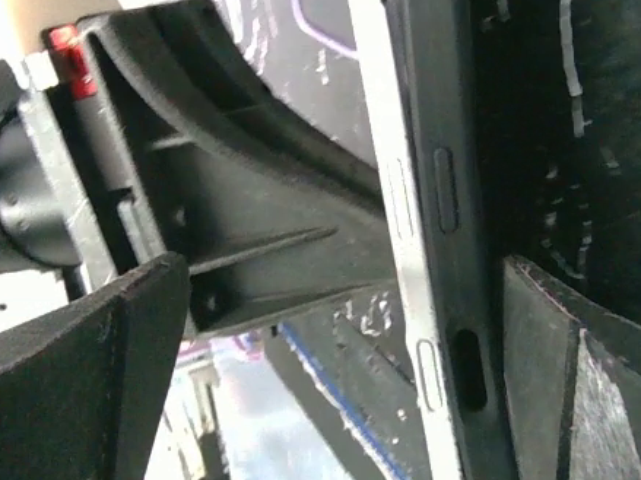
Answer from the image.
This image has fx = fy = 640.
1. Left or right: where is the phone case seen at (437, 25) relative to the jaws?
Right
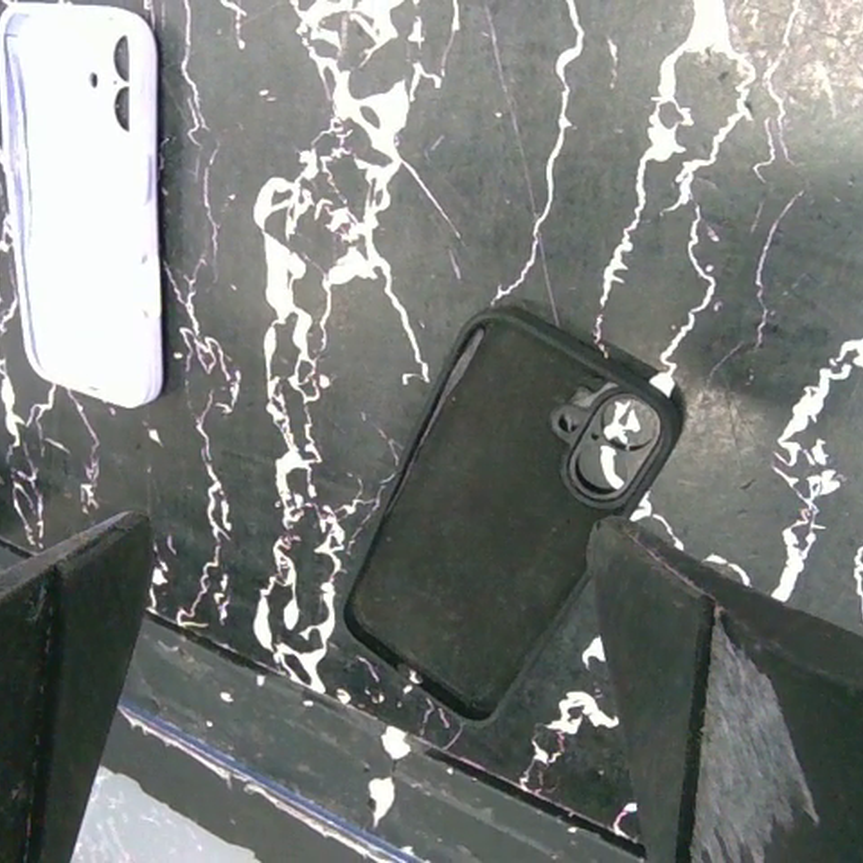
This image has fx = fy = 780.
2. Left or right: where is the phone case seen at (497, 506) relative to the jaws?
Right
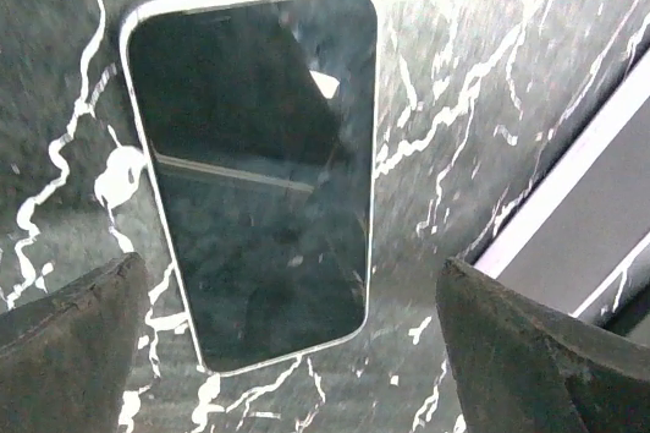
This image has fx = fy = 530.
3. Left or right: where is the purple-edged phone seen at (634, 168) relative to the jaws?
Right
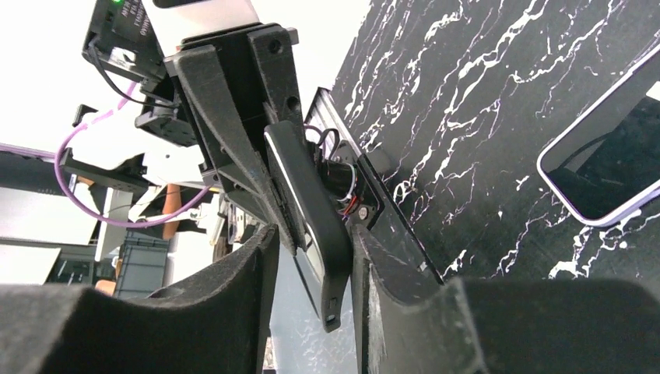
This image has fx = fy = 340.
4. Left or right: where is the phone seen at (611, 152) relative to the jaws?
Right
